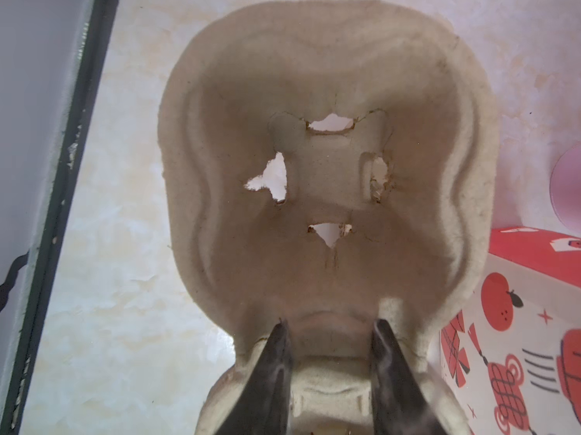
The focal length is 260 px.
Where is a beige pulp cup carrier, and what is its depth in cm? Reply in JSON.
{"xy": [287, 63], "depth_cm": 8.7}
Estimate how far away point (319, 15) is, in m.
0.078
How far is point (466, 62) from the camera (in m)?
0.079
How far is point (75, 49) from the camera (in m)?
0.301
